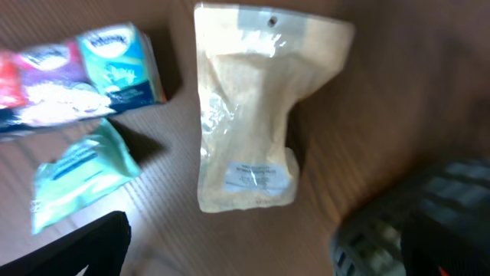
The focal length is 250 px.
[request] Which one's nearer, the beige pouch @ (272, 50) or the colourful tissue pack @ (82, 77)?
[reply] The colourful tissue pack.
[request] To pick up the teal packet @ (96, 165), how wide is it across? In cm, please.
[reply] 5.3 cm.
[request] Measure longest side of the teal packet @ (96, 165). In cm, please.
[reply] 10.4 cm.
